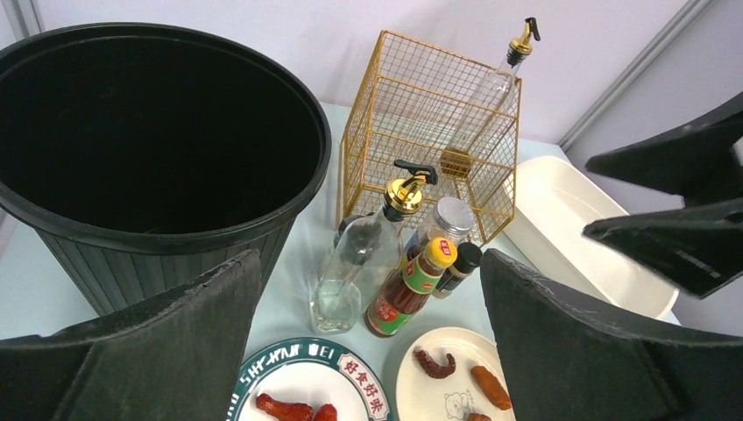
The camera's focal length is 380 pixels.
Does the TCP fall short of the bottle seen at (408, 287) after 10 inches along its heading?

No.

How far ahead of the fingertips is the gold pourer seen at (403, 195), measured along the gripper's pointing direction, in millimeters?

About 137 millimeters.

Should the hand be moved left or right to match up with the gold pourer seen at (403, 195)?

Right.

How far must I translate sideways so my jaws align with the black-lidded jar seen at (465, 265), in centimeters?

13.0 centimeters to the right.

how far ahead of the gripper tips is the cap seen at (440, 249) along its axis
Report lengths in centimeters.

About 14.2 centimeters.

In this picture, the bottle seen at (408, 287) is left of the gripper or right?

Right.

